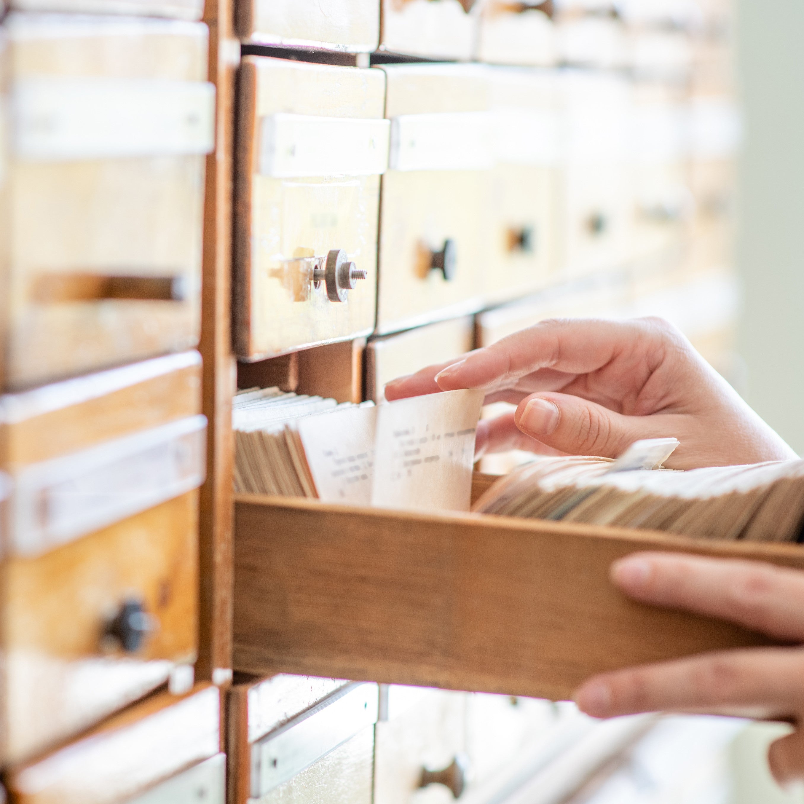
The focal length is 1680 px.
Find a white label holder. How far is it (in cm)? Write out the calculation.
Position in the image: (110, 118)
Edge pixels: (12, 120), (213, 116)
Apparent span = √((213 - 12)² + (120 - 116)²) = 201 px
Real span ≈ 7.1 cm
Depth = focal length × real span / apparent span = 1680 × 7.1 / 201 = 59.3 cm
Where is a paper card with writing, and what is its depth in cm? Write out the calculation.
Position in the image: (426, 452)
Edge pixels: (400, 506), (455, 391)
Apparent span = √((455 - 400)² + (506 - 391)²) = 127 px
Real span ≈ 5.6 cm
Depth = focal length × real span / apparent span = 1680 × 5.6 / 127 = 74.1 cm
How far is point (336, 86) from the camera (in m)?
0.770
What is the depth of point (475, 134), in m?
0.950
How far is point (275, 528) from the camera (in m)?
0.683
